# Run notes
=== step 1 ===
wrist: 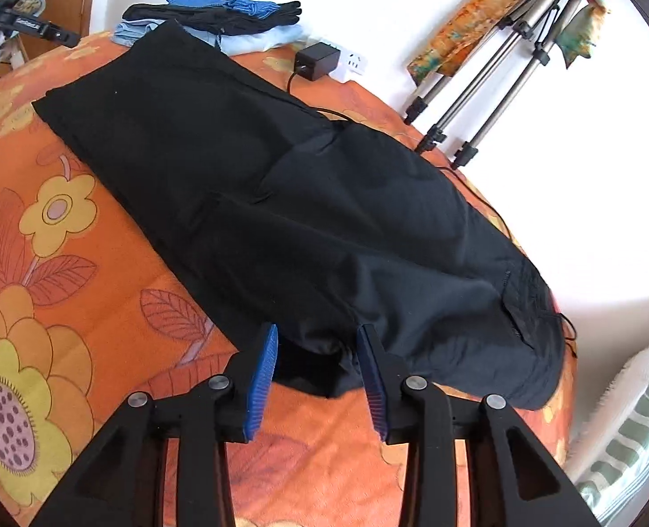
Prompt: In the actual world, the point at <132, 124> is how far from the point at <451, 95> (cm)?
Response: 41.3 cm

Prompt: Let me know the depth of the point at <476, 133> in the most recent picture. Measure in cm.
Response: 32.8 cm

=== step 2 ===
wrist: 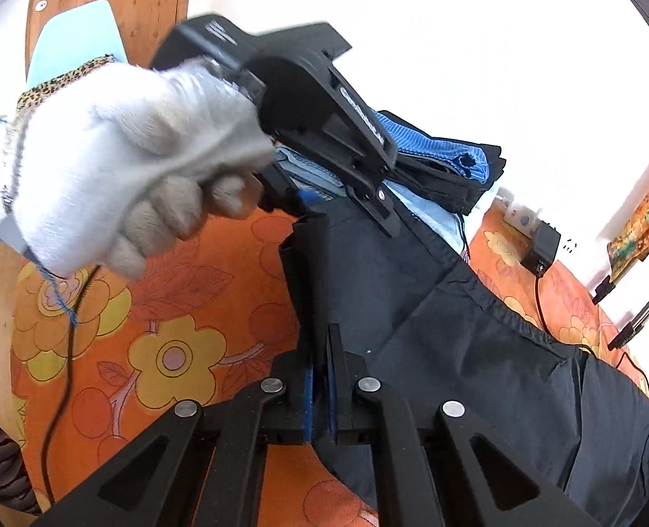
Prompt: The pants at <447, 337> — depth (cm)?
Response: 17.5 cm

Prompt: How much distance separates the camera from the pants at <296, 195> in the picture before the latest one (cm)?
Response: 19.4 cm

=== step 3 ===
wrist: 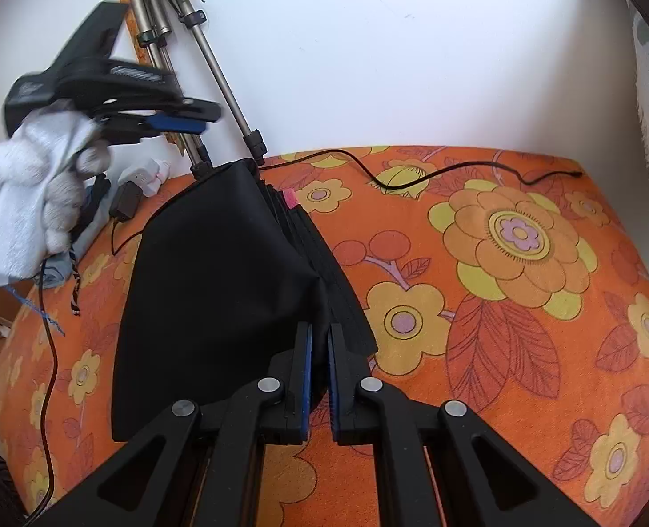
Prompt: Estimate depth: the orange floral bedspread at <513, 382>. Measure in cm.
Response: 13.3 cm

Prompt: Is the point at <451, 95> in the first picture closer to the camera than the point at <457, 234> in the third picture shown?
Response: no

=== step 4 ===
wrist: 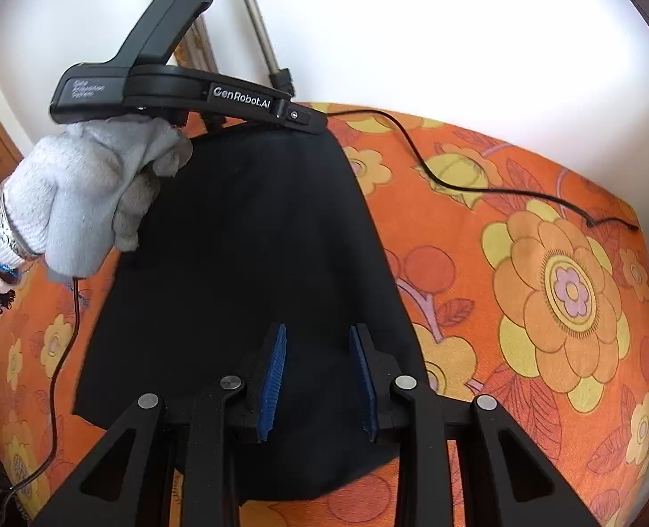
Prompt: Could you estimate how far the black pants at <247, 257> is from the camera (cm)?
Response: 18.5 cm

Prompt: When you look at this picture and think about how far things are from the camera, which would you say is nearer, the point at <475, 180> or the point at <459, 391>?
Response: the point at <459, 391>

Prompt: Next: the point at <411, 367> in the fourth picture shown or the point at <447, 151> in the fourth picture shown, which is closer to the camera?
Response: the point at <411, 367> in the fourth picture shown

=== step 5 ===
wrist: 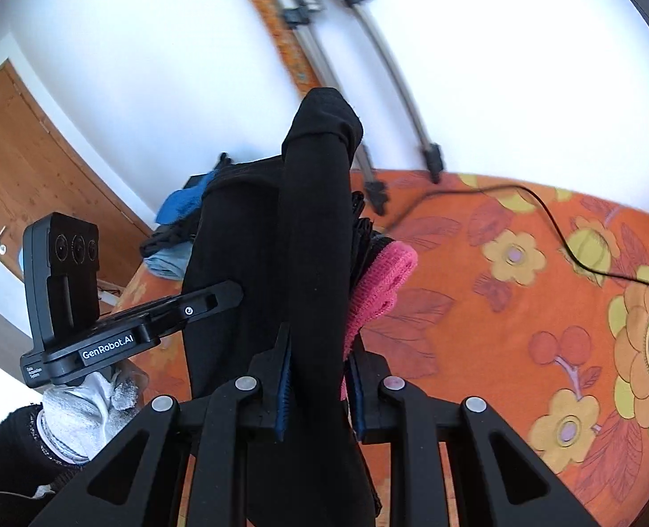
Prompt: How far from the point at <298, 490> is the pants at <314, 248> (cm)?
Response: 11.3 cm

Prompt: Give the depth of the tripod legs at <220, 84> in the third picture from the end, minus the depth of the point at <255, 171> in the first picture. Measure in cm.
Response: 12.1 cm

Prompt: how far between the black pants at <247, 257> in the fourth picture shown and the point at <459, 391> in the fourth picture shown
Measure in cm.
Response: 16.5 cm

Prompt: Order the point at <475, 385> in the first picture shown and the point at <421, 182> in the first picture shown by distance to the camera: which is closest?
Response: the point at <475, 385> in the first picture shown

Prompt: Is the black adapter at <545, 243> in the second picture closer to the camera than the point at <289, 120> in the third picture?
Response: yes

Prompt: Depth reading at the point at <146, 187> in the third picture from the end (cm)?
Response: 42.4 cm

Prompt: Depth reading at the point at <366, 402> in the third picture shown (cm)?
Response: 7.3 cm

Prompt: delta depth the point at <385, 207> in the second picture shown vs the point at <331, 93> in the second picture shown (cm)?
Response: 6.8 cm

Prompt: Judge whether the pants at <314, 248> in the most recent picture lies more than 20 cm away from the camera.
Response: no

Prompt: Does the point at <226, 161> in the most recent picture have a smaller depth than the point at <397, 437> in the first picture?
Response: no

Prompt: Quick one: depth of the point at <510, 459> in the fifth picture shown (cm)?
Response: 4.5 cm

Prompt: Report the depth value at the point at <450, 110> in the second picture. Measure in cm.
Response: 37.4 cm

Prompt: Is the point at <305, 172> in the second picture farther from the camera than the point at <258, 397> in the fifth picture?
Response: yes

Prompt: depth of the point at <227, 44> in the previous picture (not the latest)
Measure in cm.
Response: 26.5 cm

